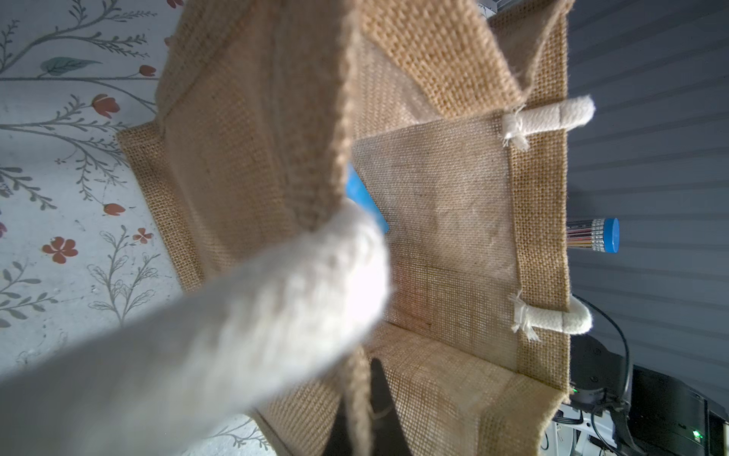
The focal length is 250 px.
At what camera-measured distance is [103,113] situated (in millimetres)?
201

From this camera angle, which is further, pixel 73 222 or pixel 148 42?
pixel 148 42

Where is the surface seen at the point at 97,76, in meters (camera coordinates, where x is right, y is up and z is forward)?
(-0.209, 0.110, 0.199)

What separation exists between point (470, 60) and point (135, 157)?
0.25 metres

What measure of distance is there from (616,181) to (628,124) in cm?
10.1

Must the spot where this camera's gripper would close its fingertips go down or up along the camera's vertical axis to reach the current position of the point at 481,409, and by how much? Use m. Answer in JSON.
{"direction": "down", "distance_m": 0.061}

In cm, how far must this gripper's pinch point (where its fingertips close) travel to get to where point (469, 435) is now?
11.8

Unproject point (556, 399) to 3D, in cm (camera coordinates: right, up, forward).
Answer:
(13.0, -10.8, 17.1)

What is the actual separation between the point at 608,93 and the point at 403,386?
24.30 inches

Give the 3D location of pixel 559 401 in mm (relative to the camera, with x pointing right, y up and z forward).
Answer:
(131, -109, 170)

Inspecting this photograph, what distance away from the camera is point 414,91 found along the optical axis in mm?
84

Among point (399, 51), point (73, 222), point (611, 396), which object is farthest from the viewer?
point (611, 396)

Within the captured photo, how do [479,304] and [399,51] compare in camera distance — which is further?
[479,304]

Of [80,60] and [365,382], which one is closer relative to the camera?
[365,382]

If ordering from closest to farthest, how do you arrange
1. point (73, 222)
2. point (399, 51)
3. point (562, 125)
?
1. point (399, 51)
2. point (562, 125)
3. point (73, 222)

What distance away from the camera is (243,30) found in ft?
0.23

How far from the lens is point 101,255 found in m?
0.20

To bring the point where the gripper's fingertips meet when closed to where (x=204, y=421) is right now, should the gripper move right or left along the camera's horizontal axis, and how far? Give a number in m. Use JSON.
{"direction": "left", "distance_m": 0.041}

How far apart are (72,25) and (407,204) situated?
28.8cm

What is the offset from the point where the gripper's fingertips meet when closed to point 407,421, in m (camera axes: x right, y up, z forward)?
(0.031, -0.078, 0.084)

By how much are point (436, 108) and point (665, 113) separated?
59.3 cm

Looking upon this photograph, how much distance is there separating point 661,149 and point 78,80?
0.77 meters

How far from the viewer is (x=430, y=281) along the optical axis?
0.24m

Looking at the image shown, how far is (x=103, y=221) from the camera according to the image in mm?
202

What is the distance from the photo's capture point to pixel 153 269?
22.2cm

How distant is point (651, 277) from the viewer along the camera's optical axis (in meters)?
0.50

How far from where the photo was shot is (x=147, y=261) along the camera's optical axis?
219mm
